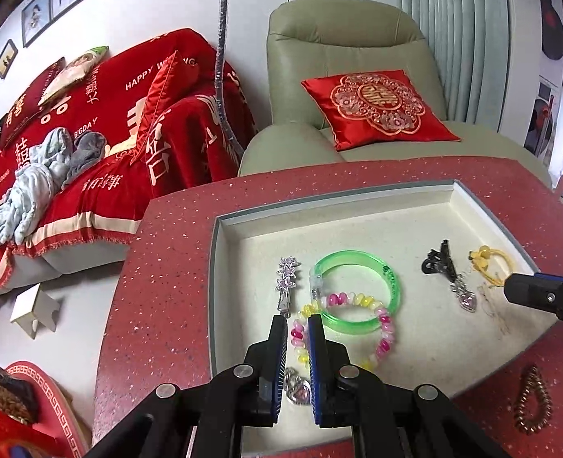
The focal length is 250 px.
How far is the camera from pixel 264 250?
0.824 feet

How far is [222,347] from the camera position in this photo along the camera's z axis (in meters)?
0.16

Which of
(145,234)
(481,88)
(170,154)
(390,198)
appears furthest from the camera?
(481,88)

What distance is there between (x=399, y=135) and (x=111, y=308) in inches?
29.44

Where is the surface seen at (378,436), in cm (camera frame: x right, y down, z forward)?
(2.4, 5.1, 4.3)

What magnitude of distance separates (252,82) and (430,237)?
4.337ft

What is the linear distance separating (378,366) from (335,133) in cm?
69.3

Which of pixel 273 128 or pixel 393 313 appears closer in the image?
pixel 393 313

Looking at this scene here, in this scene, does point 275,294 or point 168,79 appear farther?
point 168,79

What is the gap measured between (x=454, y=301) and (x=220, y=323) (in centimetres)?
19.5

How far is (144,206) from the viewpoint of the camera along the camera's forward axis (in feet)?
2.30

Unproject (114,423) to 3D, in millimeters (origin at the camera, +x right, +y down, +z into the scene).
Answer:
(-148, 156, 129)

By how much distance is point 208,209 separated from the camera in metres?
0.33

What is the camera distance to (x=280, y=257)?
9.52 inches

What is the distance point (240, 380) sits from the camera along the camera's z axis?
0.230 ft

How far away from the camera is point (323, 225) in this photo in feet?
0.87

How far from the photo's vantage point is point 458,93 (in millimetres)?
826

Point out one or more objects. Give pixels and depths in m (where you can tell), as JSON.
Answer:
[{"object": "yellow cord bracelet", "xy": [490, 262]}, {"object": "silver star hair clip", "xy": [287, 282], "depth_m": 0.209}, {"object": "green armchair", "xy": [349, 31]}, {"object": "white tray", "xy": [336, 219], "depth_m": 0.270}, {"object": "heart pendant", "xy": [299, 389], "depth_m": 0.143}, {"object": "green bangle", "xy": [394, 282]}]
